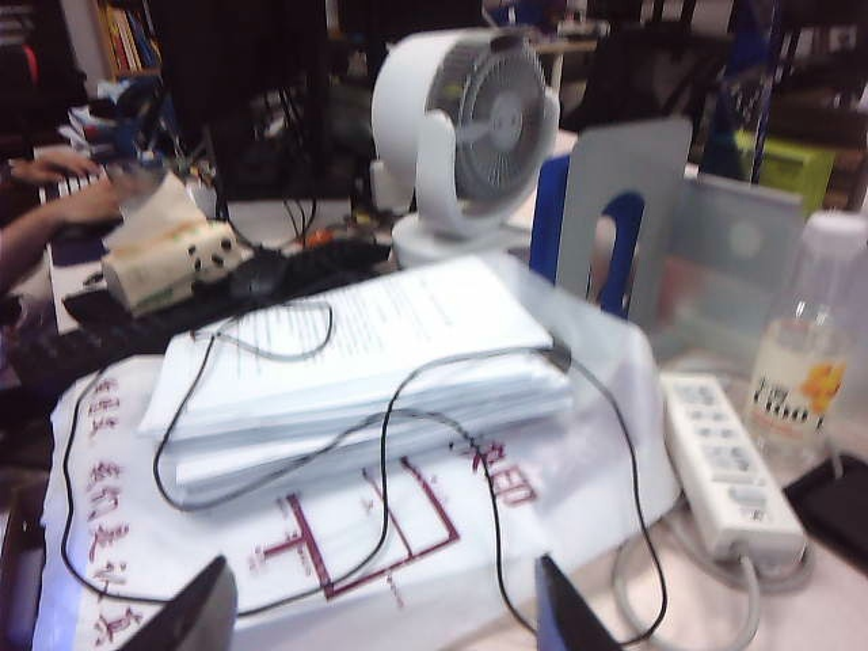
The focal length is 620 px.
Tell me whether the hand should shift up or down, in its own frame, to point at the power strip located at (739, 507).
down
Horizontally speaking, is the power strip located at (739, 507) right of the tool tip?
yep
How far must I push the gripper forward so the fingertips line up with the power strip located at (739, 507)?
23.1cm
